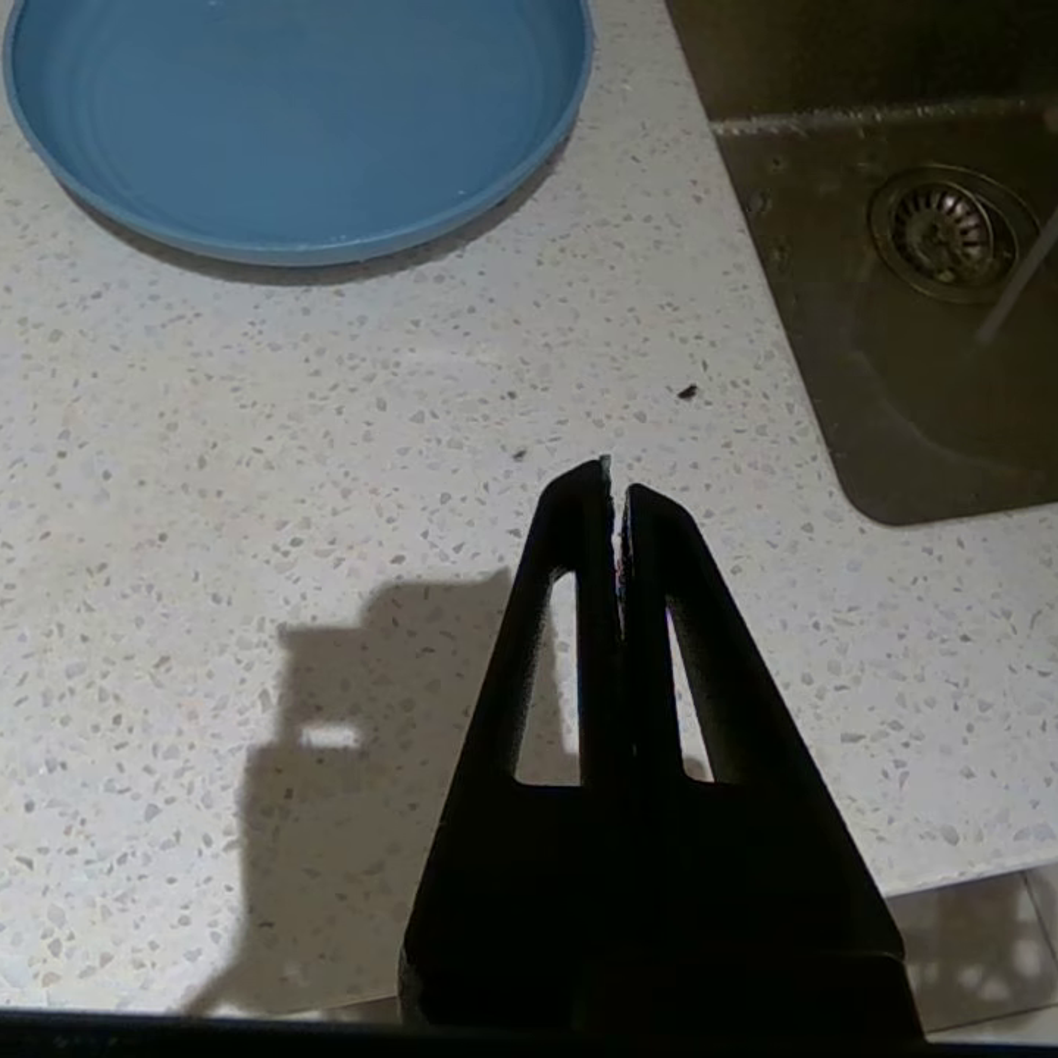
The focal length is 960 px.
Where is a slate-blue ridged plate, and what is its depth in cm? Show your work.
Pixel: (285, 130)
Edges: (25, 132), (566, 132)
Size in pixels = 566 − 25 = 541 px
Physical size ≈ 17.4 cm
Depth = focal length × physical size / size in pixels = 960 × 17.4 / 541 = 30.9 cm
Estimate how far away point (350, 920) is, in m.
0.240
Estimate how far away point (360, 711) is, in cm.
26.1
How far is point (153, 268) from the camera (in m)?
0.315
